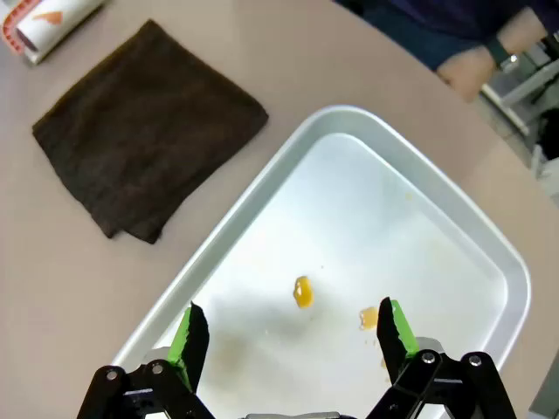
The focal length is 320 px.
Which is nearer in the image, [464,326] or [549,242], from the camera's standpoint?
[464,326]

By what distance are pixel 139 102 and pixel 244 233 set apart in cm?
15.1

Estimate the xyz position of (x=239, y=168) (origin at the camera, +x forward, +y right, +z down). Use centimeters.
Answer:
(26.0, -3.2, -4.0)

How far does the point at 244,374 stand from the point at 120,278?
0.126m

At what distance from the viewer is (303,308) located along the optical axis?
0.808 ft

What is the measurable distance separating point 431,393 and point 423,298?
0.202 m

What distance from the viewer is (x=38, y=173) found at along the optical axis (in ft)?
0.766

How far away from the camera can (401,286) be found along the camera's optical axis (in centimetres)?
26.1

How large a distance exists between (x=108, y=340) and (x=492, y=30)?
0.590 metres

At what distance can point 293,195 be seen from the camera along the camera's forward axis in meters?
0.260

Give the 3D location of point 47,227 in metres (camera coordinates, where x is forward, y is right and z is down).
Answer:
(0.228, -0.204, 0.009)

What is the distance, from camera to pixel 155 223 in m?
0.237

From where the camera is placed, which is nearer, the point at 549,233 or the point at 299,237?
the point at 299,237

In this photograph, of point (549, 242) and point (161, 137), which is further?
point (549, 242)

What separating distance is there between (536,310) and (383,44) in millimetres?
366

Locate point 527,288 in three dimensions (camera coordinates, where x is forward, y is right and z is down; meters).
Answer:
(0.260, 0.267, 0.076)

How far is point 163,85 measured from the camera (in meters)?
0.257

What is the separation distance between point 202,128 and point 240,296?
141mm

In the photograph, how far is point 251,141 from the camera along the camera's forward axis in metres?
0.265

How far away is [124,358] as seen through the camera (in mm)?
195

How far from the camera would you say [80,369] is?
0.212 meters
